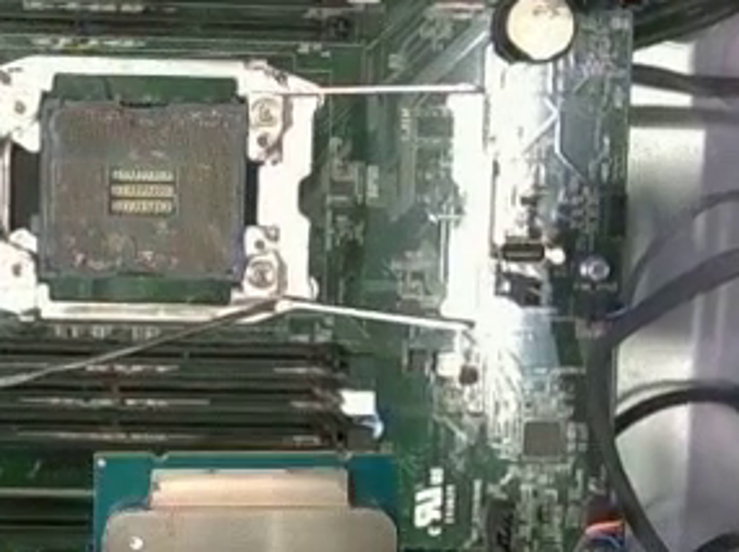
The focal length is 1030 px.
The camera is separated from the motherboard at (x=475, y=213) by 31.4 cm.
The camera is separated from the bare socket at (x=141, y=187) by 28.9 cm.
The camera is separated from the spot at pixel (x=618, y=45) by 31.8 cm.
